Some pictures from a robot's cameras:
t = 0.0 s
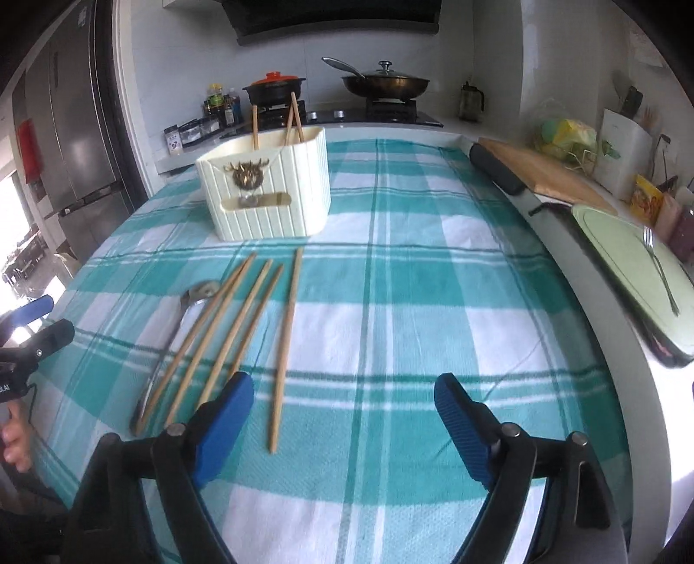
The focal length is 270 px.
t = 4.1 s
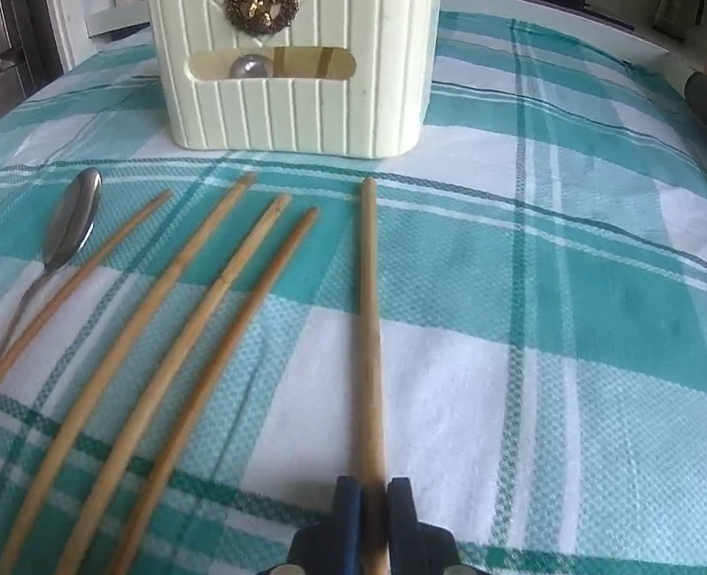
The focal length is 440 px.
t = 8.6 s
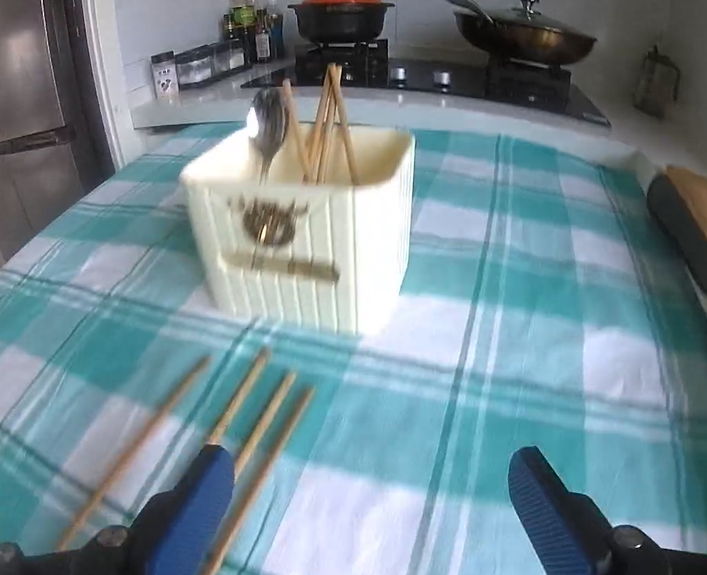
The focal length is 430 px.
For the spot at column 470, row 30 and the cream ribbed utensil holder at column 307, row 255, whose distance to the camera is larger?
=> spot at column 470, row 30
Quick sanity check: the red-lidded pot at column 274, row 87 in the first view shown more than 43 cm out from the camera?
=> Yes
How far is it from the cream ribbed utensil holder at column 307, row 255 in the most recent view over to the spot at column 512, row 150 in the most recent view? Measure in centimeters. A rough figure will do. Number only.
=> 49
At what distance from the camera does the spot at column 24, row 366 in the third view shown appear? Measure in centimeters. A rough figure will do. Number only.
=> 31
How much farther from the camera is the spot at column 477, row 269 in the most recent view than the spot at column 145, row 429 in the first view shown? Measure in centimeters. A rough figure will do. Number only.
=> 23
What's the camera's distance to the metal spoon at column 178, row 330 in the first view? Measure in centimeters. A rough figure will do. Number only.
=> 24
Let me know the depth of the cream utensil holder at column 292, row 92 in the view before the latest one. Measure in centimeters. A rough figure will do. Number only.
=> 22
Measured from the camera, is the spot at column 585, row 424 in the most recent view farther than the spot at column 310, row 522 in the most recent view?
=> Yes
